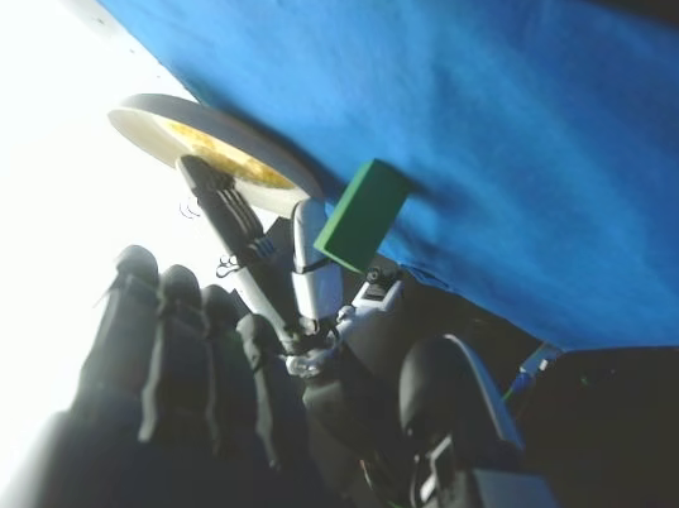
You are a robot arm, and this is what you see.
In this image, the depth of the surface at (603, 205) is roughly 13.7 cm.
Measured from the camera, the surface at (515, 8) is 8.7 cm away.
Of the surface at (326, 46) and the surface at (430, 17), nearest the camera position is the surface at (430, 17).
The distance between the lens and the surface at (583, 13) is 7.9 cm.
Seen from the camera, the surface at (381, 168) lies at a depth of 23.2 cm.
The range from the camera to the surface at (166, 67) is 28.9 cm.
